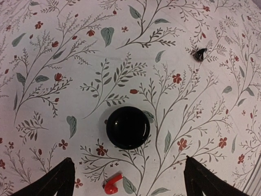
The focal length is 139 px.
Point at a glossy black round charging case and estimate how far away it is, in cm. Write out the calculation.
Position in the image: (128, 128)
Opposite edges: (106, 128), (150, 128)
Size in the image = 150 - 106 = 44 px
Real size: about 4.8 cm
Depth = focal length * real size / size in the image = 139 * 4.8 / 44 = 15.2 cm
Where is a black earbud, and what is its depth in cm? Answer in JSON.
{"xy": [199, 53], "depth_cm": 17.8}
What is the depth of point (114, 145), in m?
0.161
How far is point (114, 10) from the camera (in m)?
0.192
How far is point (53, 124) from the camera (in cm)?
15.8
